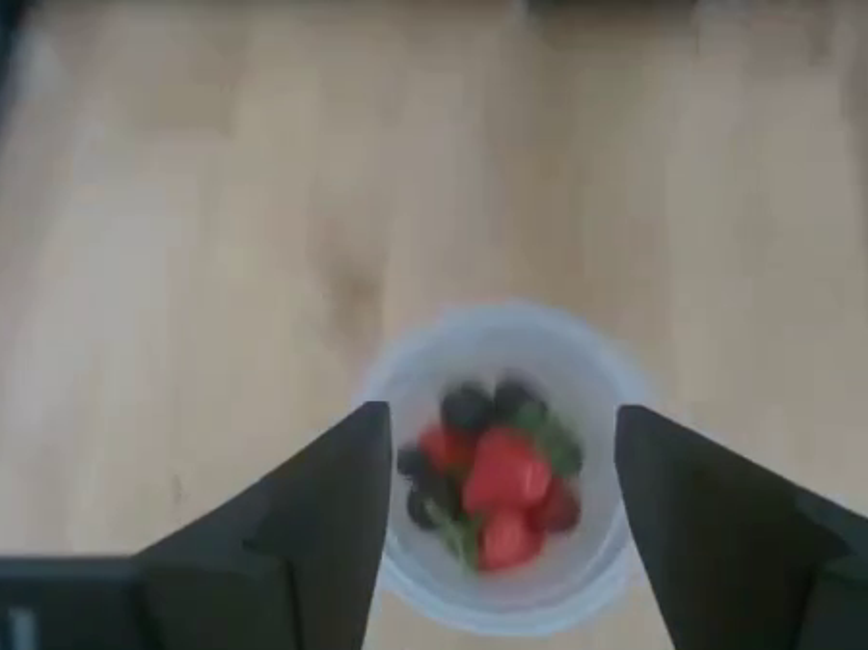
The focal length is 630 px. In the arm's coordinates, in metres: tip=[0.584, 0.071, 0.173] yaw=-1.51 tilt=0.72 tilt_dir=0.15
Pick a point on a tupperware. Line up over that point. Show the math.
Tupperware: pixel (500, 473)
Where the gripper would land: (496, 521)
Gap right in the image: about 0.002 m
Gap up in the image: about 0.017 m
Image right, in the arm's axes = (cos(yaw), sin(yaw)) = (cos(-1.51), sin(-1.51)) = (0.061, -0.998)
Image up, in the arm's axes = (-sin(yaw), cos(yaw)) = (0.998, 0.061)
Move = gap right * image right + gap up * image up = 0.002 * (0.061, -0.998) + 0.017 * (0.998, 0.061) = (0.017, -0.001) m
New position = tip + move = (0.584, 0.071) + (0.017, -0.001) = (0.601, 0.070) m
Length of the move = sqrt(0.017^2 + (-0.001)^2) = 0.017 m
Already lined up (within 0.02 m)? 0.017 < 0.02, so yes
